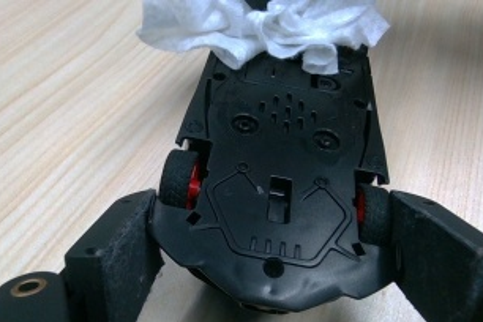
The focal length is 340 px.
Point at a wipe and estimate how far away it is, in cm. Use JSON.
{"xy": [262, 26], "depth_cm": 11.4}
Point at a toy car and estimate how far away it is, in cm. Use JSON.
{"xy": [278, 180], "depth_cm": 9.0}
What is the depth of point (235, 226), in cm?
8.1
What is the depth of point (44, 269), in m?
0.129
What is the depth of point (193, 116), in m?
0.100
